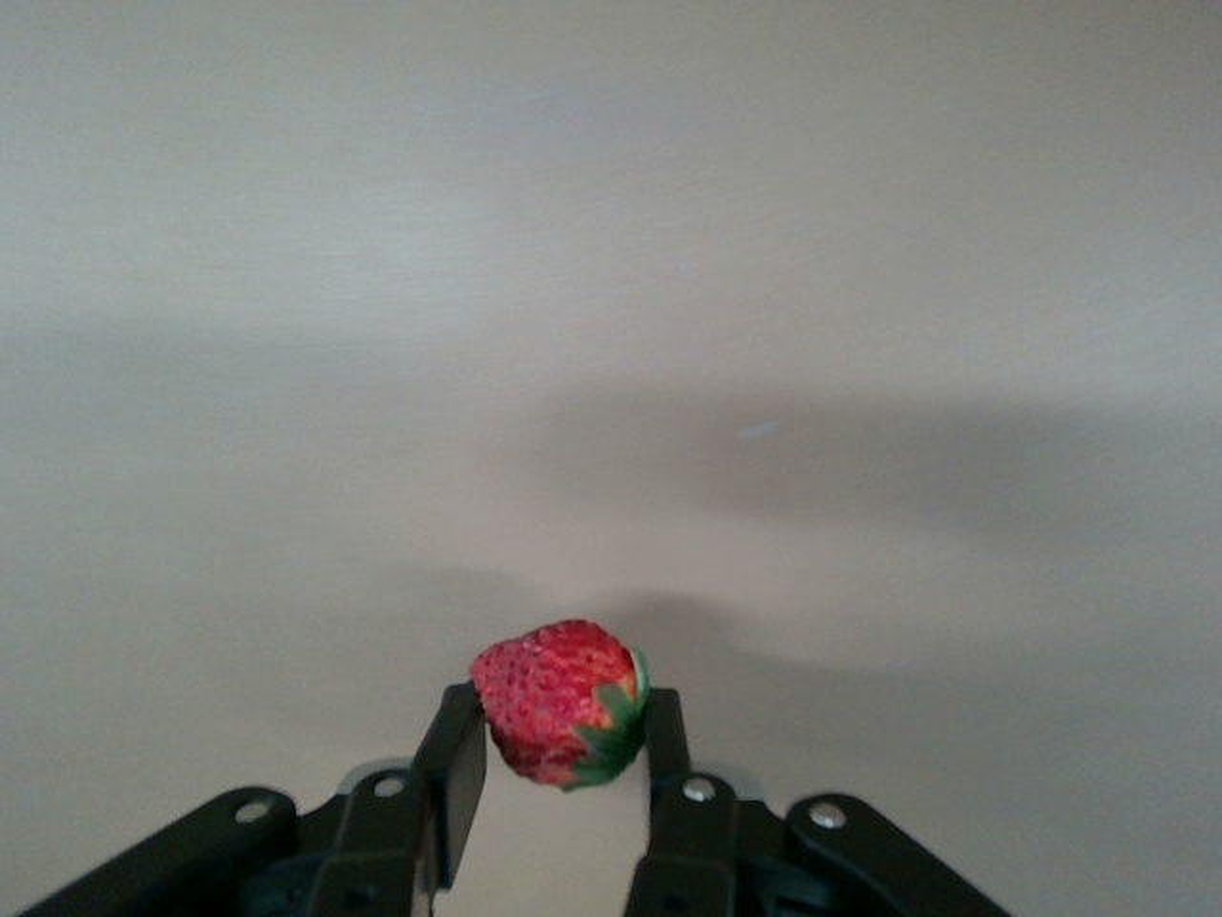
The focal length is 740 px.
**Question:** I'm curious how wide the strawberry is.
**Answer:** ~3.1 cm.

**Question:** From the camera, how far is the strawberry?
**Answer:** ~13.9 cm.

